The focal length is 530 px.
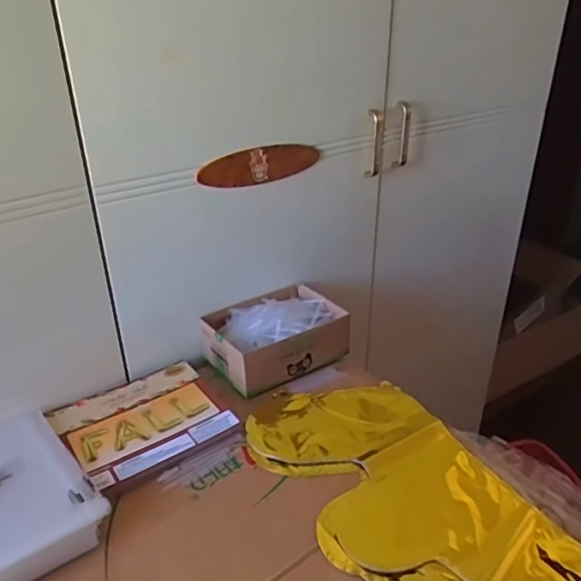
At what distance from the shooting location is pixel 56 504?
53.6 centimetres

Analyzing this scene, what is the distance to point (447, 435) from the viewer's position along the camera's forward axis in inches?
24.99

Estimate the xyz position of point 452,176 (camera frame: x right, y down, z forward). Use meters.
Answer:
(0.403, -0.284, 1.321)

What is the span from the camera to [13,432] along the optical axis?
641 millimetres

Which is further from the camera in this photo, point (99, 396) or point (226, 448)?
point (99, 396)

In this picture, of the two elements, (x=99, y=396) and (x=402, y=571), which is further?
(x=99, y=396)

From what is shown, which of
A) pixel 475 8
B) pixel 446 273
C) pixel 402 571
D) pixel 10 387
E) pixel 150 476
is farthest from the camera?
pixel 446 273

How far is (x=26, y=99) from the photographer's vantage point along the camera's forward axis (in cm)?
68.9

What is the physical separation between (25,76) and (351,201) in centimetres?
49.8

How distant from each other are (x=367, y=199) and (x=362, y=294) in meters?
0.18

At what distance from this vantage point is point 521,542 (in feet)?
1.72

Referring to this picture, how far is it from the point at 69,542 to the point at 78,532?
0.036 feet

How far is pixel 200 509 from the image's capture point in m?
0.56

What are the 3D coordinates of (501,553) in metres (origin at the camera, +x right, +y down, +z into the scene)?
(0.204, 0.254, 0.515)

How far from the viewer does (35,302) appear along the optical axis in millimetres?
691

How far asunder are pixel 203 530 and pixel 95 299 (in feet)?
1.13

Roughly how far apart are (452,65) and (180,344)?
867 mm

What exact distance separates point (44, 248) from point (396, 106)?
56.7cm

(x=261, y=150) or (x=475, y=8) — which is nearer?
(x=261, y=150)

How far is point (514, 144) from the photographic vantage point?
1.18 m

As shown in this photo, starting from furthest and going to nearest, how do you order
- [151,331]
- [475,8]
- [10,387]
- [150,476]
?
[475,8], [151,331], [10,387], [150,476]

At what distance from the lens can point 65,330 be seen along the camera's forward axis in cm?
70.8

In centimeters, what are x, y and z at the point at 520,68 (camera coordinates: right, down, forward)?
(46.8, -45.3, 108.4)
